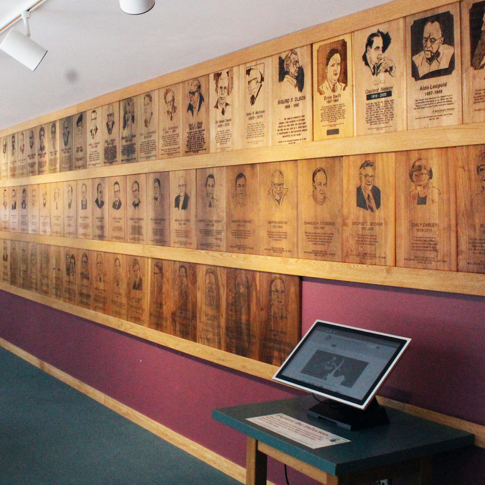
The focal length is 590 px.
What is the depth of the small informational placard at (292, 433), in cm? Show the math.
Opposite edges: (246, 419), (349, 441)
Real size ≈ 37.8 cm
Size in pixels = √((349 - 246)² + (441 - 419)²) = 105 px
Depth = focal length · real size / size in pixels = 590 · 37.8 / 105 = 212.4 cm
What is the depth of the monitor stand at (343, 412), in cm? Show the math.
Opposite edges: (307, 414), (386, 412)
Real size ≈ 29.4 cm
Size in pixels = √((386 - 307)² + (414 - 412)²) = 79 px
Depth = focal length · real size / size in pixels = 590 · 29.4 / 79 = 219.6 cm
